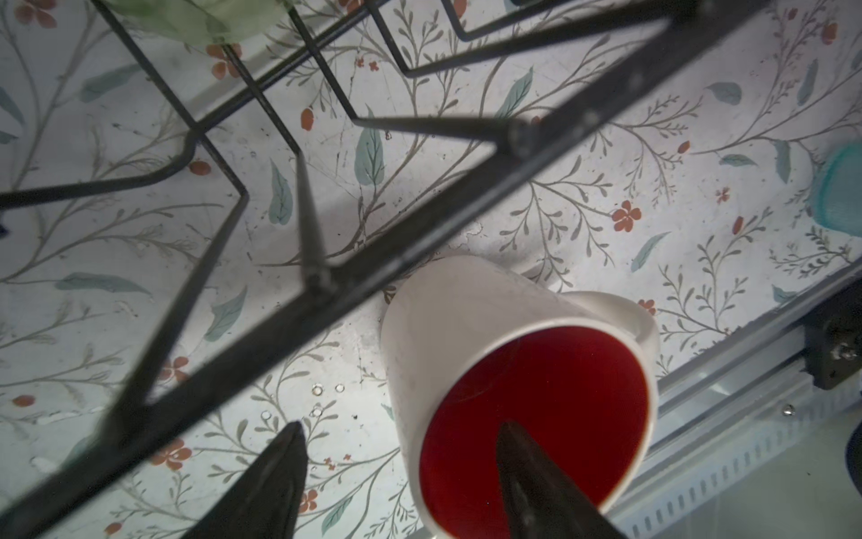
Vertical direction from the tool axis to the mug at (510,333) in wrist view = up
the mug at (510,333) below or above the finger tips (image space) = above
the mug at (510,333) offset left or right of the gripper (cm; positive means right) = 3.0
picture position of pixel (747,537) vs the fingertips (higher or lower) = lower
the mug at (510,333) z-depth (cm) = 8.3
